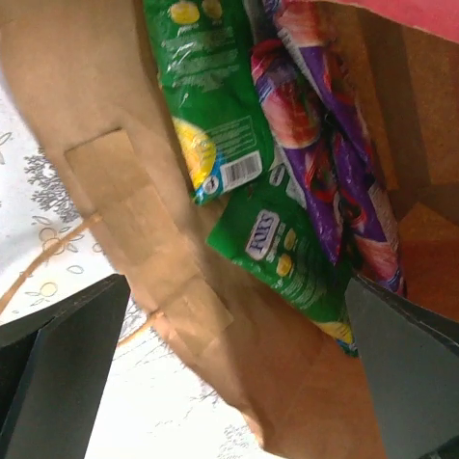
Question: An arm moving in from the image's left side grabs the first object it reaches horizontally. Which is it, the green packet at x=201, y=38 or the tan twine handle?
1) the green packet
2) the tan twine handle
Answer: 2

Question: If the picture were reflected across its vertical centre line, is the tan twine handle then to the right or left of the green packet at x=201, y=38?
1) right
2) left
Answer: 1

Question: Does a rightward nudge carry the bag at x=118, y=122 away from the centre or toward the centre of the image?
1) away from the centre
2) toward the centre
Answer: 2

